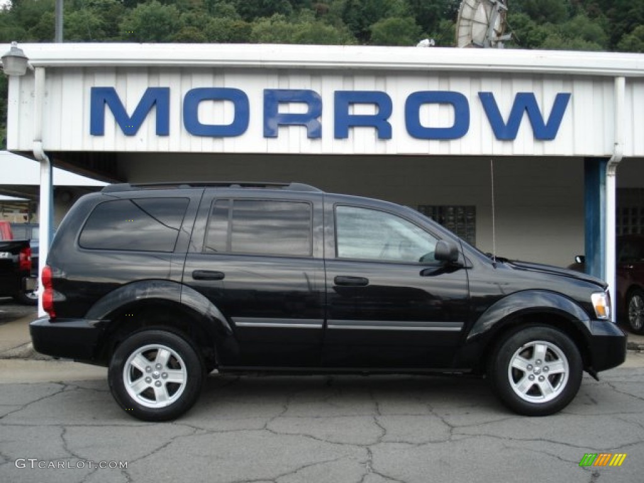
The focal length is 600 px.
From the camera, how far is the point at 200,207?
17.1 feet

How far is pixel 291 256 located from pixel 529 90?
524 cm

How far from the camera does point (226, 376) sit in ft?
21.7

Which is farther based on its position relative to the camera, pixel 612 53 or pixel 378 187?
pixel 378 187

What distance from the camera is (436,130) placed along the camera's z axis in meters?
8.49

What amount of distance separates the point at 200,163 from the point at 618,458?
993cm

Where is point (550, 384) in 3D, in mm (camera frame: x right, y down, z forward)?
(1946, 1218, 5145)

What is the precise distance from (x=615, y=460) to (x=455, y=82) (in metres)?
5.76

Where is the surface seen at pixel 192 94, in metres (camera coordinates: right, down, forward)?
(-1.80, -2.04, 8.38)

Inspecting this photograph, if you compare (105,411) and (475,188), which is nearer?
(105,411)

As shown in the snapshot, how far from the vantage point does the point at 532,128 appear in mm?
8531

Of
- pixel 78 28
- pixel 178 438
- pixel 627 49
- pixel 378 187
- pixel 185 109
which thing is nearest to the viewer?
pixel 178 438

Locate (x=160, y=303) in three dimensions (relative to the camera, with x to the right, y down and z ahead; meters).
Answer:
(-1.33, 0.51, 4.96)

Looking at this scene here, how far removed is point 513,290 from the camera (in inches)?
201

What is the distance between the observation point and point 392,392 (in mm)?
5984

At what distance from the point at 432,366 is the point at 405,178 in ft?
25.7

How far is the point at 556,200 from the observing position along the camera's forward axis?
12648mm

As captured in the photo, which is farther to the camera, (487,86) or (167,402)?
(487,86)

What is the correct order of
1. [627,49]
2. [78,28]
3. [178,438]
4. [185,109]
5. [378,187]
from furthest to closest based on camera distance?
[627,49]
[78,28]
[378,187]
[185,109]
[178,438]

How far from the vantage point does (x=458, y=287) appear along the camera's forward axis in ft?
16.6

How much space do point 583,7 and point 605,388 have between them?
72581mm

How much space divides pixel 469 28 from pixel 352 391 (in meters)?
8.39

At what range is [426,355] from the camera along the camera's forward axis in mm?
5066
